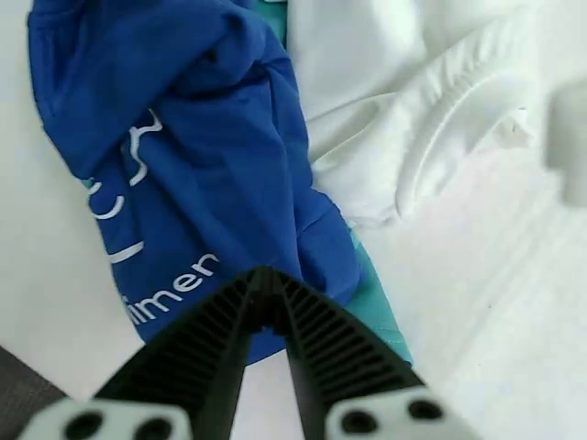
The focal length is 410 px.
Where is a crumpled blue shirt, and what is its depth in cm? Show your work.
Position in the image: (212, 137)
Opposite edges: (88, 187), (301, 114)
Span in the image = √((301 - 88)² + (187 - 114)²) = 225 px
Physical span ≈ 10.4 cm
Distance from the camera = focal length · physical span / span in the image = 410 · 10.4 / 225 = 19.0 cm
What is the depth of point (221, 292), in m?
0.116
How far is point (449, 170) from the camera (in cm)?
18.7
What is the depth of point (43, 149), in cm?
27.4
